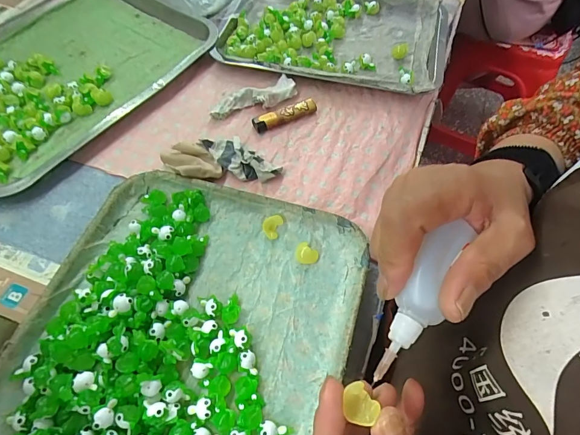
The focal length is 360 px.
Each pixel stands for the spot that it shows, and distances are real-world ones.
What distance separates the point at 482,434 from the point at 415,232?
0.554 ft

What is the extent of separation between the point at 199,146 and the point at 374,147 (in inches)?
7.93

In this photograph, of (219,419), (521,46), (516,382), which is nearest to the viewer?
(516,382)

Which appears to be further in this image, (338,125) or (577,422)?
(338,125)

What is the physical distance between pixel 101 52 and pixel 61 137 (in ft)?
0.49

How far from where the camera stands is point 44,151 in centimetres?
42.4

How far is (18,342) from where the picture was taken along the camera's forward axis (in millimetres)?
299

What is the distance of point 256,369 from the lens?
11.55 inches

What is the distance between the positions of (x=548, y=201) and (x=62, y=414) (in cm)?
36.9

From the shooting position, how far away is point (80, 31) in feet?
1.75

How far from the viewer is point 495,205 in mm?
209

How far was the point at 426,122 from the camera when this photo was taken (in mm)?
452

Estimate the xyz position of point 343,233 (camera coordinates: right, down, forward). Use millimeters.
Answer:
(53, 15, 350)

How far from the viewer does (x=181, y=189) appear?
14.86 inches

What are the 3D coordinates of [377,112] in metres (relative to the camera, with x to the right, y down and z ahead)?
(0.110, -0.130, 0.444)

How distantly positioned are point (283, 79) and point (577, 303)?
385 millimetres

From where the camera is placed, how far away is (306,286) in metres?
0.33

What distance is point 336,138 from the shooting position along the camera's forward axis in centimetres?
43.1

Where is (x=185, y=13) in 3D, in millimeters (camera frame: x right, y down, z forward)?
(-145, -284, 512)

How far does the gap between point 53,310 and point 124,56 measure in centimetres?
35.3

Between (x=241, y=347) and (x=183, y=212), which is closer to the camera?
(x=241, y=347)

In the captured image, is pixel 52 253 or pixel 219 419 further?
pixel 52 253

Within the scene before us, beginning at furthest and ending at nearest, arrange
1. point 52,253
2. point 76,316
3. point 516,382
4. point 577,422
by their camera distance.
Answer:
point 52,253
point 76,316
point 516,382
point 577,422
